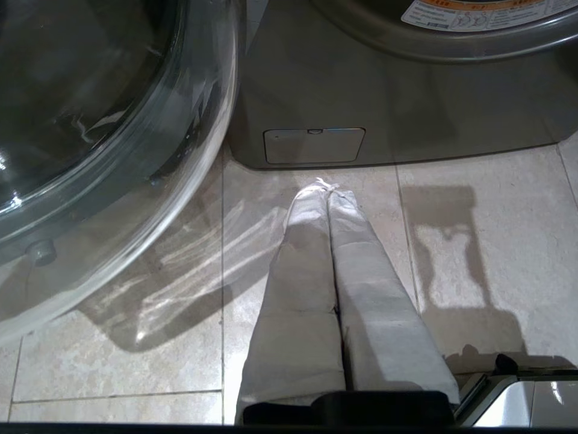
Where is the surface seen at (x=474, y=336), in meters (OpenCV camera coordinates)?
(0.308, 0.199, 0.647)

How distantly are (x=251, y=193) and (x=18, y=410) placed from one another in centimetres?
50.9

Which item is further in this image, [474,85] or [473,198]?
[473,198]

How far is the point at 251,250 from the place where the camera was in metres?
0.693

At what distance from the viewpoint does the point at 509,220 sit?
2.353ft

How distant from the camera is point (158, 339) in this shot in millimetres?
639

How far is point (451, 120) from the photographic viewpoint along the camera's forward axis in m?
0.615

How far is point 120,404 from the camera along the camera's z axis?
606 millimetres

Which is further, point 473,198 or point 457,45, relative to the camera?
point 473,198

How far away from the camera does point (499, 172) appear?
750 mm

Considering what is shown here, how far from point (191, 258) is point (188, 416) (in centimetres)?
25.4

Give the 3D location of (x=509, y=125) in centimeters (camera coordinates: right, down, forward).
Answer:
(37.0, -15.4, 65.7)

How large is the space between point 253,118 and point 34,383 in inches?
21.32

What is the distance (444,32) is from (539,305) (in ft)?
1.590

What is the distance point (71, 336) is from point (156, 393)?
17.3cm

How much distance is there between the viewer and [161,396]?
61.1cm

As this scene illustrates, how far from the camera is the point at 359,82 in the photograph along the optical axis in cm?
51.2

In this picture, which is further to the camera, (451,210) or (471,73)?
(451,210)

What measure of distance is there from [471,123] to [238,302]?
48.3cm

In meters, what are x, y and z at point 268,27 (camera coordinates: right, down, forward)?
(-0.023, -0.202, 0.418)

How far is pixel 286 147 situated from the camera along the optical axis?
2.152 feet
